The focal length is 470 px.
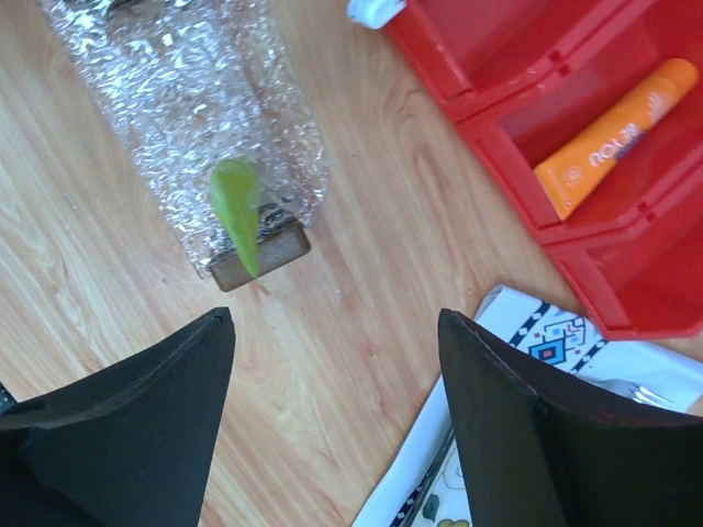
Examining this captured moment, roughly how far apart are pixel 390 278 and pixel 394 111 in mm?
129

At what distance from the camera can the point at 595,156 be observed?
0.341 m

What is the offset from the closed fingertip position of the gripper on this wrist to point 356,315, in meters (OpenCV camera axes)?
(0.014, 0.026, 0.240)

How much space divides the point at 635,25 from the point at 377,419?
0.379m

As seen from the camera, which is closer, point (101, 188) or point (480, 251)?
point (101, 188)

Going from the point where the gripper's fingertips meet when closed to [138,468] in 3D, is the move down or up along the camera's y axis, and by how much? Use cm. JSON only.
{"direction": "down", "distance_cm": 1.7}

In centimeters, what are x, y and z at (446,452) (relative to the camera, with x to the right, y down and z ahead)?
(8.5, 17.0, 42.6)

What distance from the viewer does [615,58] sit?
0.365 meters

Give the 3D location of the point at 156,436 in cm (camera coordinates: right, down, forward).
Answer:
(-3.6, 3.2, 8.5)

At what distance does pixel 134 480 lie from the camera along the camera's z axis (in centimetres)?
7.6

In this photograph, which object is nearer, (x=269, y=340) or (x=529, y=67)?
(x=529, y=67)

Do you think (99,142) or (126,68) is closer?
(126,68)

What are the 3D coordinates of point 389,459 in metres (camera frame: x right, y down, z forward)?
(0.035, 0.183, 0.442)

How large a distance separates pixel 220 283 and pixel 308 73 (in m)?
0.159

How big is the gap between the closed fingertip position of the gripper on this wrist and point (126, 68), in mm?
179

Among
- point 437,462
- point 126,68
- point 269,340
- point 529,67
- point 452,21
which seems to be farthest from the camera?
point 437,462

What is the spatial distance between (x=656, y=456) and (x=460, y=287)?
1.173ft

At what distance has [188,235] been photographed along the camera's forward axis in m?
0.271

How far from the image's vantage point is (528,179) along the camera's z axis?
1.106 ft

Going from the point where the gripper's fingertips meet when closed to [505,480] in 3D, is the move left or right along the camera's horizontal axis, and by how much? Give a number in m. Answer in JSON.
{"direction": "right", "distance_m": 0.039}

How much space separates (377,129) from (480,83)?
7.7cm

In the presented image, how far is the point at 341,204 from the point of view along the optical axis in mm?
357

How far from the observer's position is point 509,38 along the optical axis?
0.344m

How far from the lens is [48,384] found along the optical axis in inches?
13.83

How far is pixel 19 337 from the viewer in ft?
1.102

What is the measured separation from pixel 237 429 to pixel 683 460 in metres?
0.393

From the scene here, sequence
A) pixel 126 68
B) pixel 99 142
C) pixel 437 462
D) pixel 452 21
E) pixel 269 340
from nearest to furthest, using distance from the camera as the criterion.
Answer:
pixel 126 68 < pixel 99 142 < pixel 452 21 < pixel 269 340 < pixel 437 462
